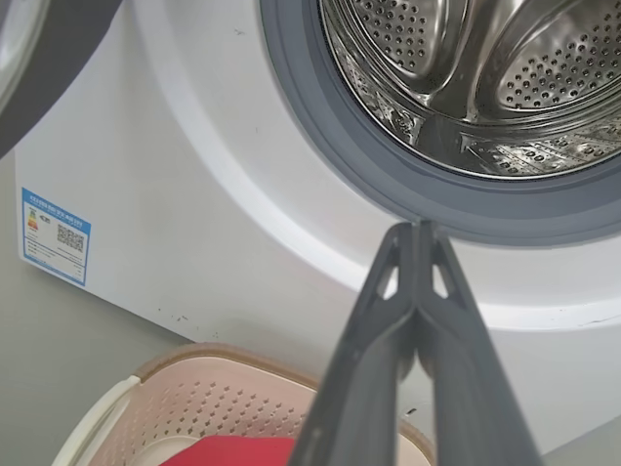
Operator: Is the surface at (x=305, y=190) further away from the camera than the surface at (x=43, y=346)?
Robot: No
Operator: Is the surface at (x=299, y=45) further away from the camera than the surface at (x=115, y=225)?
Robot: No
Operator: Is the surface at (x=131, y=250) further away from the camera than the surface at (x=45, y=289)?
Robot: No
